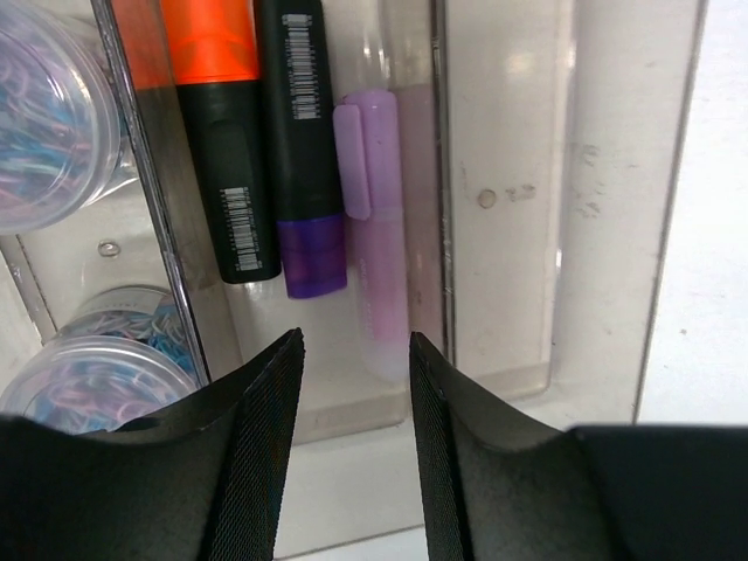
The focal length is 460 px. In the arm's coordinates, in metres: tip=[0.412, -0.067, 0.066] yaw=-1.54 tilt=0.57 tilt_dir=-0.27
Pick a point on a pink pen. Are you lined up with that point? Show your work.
Pink pen: pixel (367, 134)
Where the gripper would land: (340, 294)
Gap right in the picture ≈ 0.010 m
Gap up in the picture ≈ 0.062 m
Picture right, in the arm's axes = (cos(yaw), sin(yaw)) = (cos(-1.54), sin(-1.54)) = (0.031, -1.000)
Picture up, in the arm's axes = (-sin(yaw), cos(yaw)) = (1.000, 0.031)
Move = gap right · picture right + gap up · picture up = 0.010 · (0.031, -1.000) + 0.062 · (1.000, 0.031) = (0.062, -0.008) m
Target = tip + move = (0.412, -0.067) + (0.062, -0.008) = (0.474, -0.075) m
Length of the move = √(0.062² + (-0.008)²) = 0.063 m
Lined up (within 0.02 m)? 0.063 ≥ 0.02, so no
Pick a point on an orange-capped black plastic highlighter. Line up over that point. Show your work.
Orange-capped black plastic highlighter: pixel (208, 32)
Where the gripper would land: (340, 294)
Gap right in the picture ≈ -0.040 m
Gap up in the picture ≈ 0.093 m
Picture right, in the arm's axes = (cos(yaw), sin(yaw)) = (cos(-1.54), sin(-1.54)) = (0.031, -1.000)
Picture up, in the arm's axes = (-sin(yaw), cos(yaw)) = (1.000, 0.031)
Move = gap right · picture right + gap up · picture up = -0.040 · (0.031, -1.000) + 0.093 · (1.000, 0.031) = (0.092, 0.043) m
Target = tip + move = (0.412, -0.067) + (0.092, 0.043) = (0.504, -0.024) m
Length of the move = √(0.092² + 0.043²) = 0.102 m
Lined up to begin with (within 0.02 m)? 0.102 ≥ 0.02, so no
